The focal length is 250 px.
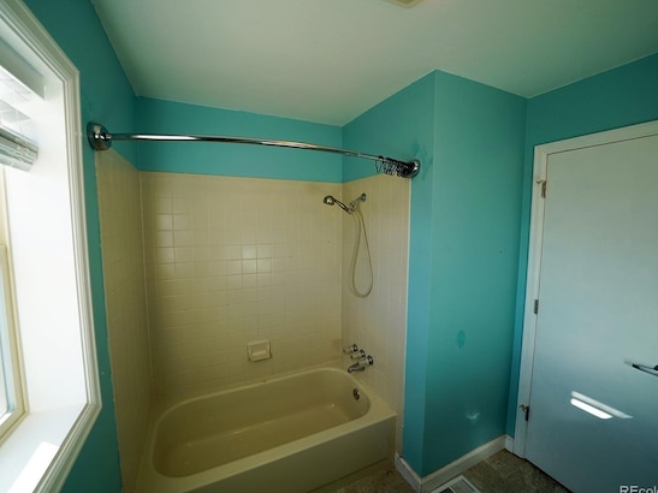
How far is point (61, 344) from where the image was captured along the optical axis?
76cm

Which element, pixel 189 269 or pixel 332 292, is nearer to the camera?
pixel 189 269

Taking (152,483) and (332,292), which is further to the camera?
(332,292)

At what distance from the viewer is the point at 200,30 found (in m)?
1.04

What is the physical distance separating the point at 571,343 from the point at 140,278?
2.65m

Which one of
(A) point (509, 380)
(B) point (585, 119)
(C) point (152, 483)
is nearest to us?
(C) point (152, 483)

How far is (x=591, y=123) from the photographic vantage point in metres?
1.48

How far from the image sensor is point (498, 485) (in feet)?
5.31

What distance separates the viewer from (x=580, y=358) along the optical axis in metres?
1.56

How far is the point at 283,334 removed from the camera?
2080 mm

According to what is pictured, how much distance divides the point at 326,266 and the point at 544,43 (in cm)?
179

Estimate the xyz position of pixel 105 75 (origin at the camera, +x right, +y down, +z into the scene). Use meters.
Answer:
(-0.96, -0.73, 1.00)

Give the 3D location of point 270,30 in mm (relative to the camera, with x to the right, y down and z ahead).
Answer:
(-260, -929, 1061)

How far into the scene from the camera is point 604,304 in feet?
4.84

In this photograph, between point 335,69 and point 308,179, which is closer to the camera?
point 335,69

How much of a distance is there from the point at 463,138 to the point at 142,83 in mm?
1895

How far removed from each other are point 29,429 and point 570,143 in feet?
8.85

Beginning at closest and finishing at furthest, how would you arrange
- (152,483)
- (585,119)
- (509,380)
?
(152,483) → (585,119) → (509,380)

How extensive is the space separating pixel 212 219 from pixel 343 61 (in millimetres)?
1282

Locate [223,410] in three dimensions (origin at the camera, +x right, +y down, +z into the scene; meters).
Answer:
(-0.81, 1.24, 1.86)

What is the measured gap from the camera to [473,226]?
61.9 inches

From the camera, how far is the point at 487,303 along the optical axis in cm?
170

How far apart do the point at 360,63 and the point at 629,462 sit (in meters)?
2.48
